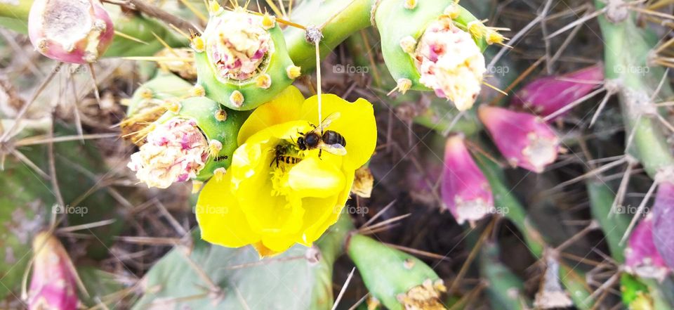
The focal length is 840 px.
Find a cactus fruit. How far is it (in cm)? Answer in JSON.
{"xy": [187, 143], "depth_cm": 22.3}
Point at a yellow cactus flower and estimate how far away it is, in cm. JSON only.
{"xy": [286, 175], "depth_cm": 25.0}
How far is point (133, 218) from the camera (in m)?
0.37
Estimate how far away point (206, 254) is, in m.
0.32
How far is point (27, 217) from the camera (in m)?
0.33
